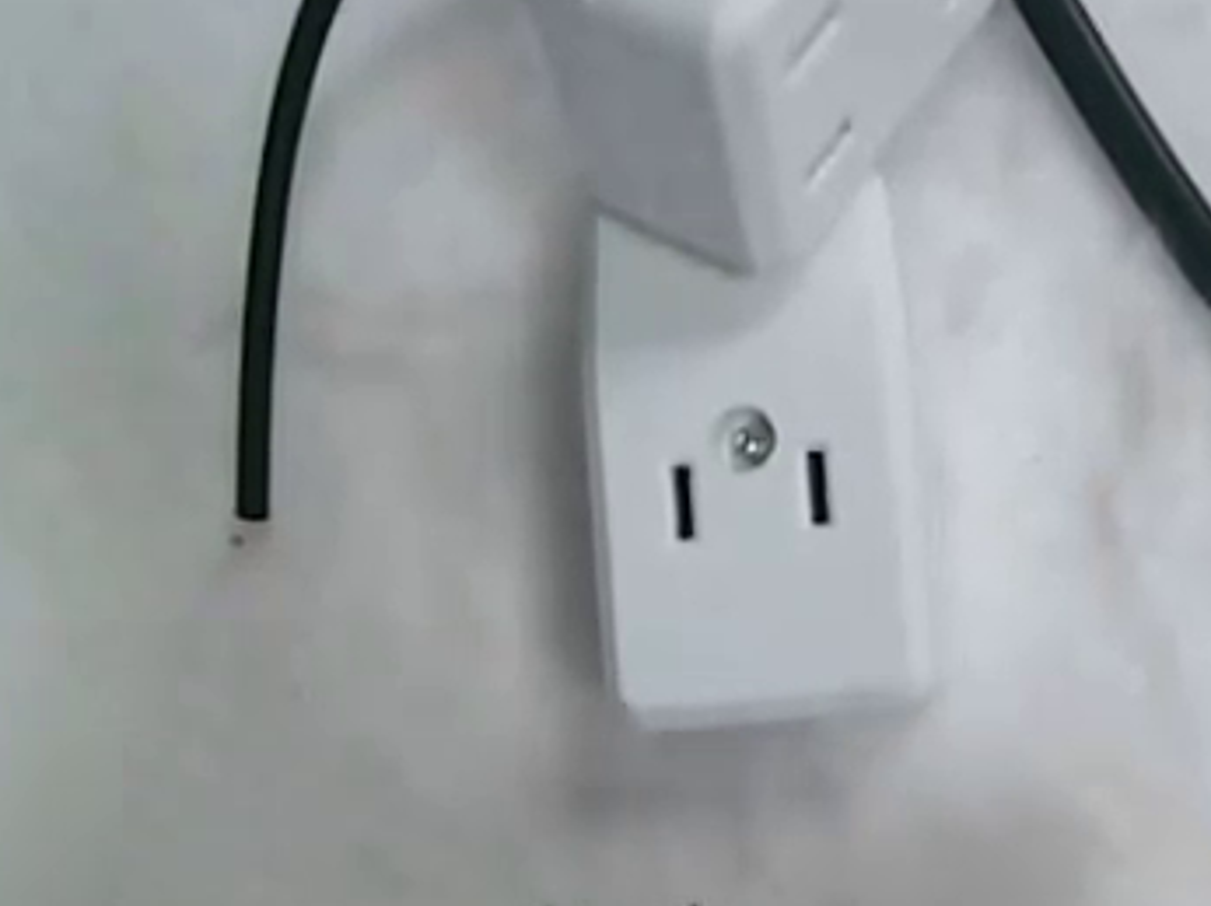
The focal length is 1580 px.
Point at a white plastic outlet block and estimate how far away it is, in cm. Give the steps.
Location: (754, 536)
Opposite edges: (739, 281), (772, 717)
Span in pixels = √((772 - 739)² + (717 - 281)²) = 437 px
Real span ≈ 3.8 cm
Distance = focal length × real span / span in pixels = 1580 × 3.8 / 437 = 13.7 cm
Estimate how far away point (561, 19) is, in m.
0.11
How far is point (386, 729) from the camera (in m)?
0.17
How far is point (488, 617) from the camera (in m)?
0.17
